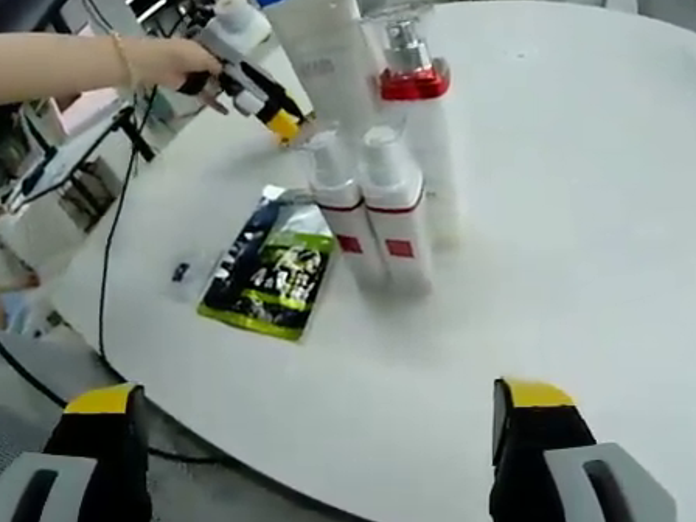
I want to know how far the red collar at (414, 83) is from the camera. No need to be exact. 15 centimeters.
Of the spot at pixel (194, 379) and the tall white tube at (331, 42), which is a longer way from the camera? I think the spot at pixel (194, 379).
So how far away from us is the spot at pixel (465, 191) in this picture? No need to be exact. 27 centimeters.
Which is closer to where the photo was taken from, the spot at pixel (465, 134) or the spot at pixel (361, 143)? The spot at pixel (361, 143) is closer to the camera.
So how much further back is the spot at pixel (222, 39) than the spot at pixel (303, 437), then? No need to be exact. Estimated 11 centimeters.
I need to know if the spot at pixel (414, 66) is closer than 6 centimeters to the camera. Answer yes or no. No.
